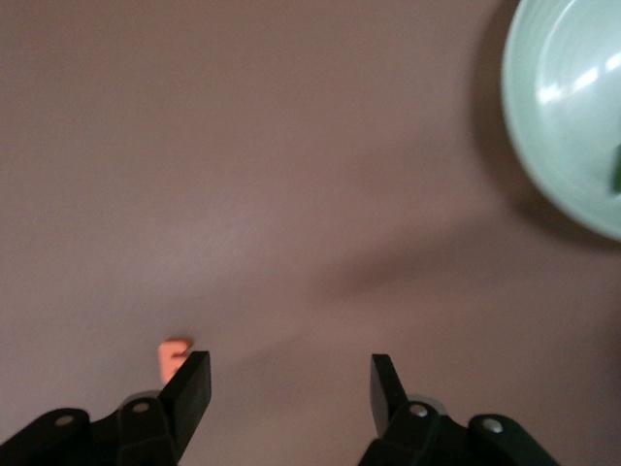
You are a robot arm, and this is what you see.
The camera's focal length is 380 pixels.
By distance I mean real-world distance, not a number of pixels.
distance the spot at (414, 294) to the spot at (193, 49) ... 22.7 centimeters
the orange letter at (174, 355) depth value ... 27.6 centimeters
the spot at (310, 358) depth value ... 27.0 centimeters
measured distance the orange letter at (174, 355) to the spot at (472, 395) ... 21.5 centimeters
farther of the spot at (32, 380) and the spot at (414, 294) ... the spot at (32, 380)
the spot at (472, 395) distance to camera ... 26.0 centimeters
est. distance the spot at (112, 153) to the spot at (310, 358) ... 20.6 centimeters
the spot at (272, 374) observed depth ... 27.4 centimeters
